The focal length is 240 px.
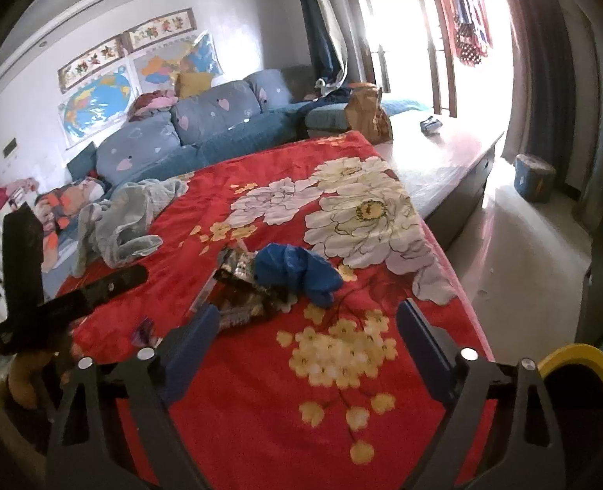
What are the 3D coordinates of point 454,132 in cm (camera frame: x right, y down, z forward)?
(80.0, -58.5, 97.1)

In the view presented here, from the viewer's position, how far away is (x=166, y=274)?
31.2 centimetres

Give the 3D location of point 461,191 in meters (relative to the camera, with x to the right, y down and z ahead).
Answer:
(0.564, -0.188, 0.697)

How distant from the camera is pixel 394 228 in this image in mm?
277

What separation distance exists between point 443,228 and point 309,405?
2.451 feet

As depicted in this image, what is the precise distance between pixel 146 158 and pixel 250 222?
7.749 feet

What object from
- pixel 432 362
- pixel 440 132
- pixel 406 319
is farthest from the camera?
pixel 440 132

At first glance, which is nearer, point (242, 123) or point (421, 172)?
point (421, 172)

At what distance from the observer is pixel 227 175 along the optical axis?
1.912ft

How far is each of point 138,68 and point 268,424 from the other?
327.5 centimetres

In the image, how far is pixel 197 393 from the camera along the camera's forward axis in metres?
0.175

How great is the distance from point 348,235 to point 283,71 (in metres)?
3.105

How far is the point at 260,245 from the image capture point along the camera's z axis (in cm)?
32.5

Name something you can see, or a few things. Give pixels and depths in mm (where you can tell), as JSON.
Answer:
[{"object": "blue bag", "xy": [297, 270], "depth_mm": 230}, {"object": "low wooden platform", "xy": [440, 158], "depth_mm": 767}, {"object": "dark wrappers", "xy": [241, 290], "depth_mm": 232}, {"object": "blue sofa", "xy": [186, 126], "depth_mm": 2123}, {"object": "yellow-rimmed bin", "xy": [578, 364]}]

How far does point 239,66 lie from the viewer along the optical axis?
2397 mm

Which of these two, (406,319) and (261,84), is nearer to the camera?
(406,319)

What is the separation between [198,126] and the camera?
7.143 feet

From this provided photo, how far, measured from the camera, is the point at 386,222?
29.1cm
